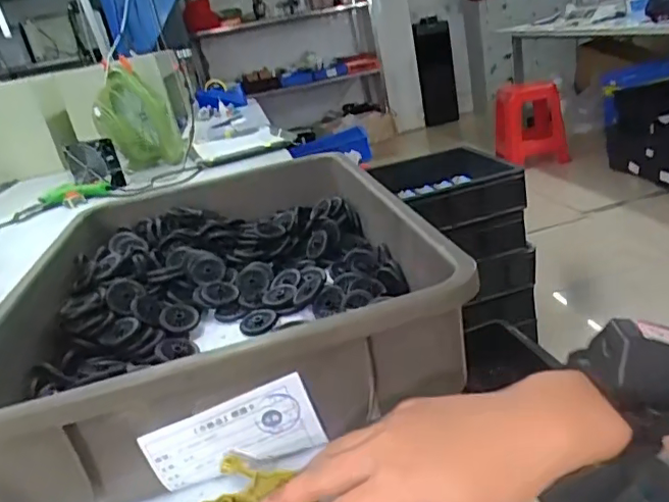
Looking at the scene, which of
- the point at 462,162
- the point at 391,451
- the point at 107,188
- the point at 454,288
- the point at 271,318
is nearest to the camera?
the point at 391,451

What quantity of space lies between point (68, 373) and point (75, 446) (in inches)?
6.69

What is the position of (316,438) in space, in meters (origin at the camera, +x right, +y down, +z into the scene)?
(-0.012, 0.128, 0.391)

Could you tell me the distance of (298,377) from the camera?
0.371m

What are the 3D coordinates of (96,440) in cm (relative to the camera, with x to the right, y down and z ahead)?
(-14.5, 11.6, 35.8)

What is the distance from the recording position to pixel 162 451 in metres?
0.369

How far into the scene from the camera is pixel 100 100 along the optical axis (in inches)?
63.89

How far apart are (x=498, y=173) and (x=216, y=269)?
3.571 ft

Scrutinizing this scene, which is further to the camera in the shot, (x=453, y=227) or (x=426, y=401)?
(x=453, y=227)

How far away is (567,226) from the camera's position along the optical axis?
8.611 feet

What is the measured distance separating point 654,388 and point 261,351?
0.212 metres

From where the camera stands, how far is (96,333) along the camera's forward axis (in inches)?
21.84

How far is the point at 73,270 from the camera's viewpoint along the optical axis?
2.165 feet

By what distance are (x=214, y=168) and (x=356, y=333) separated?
1247mm

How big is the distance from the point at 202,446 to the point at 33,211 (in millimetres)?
1178

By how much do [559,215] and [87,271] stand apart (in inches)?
98.64

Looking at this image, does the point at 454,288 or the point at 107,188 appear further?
the point at 107,188

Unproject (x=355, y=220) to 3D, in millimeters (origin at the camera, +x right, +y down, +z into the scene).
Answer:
(27, -39, 734)

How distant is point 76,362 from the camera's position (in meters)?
0.521

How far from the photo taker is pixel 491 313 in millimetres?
1674

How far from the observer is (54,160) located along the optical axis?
6.331 ft

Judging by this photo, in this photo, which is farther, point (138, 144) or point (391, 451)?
point (138, 144)

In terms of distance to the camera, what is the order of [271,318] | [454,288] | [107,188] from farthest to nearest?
[107,188]
[271,318]
[454,288]
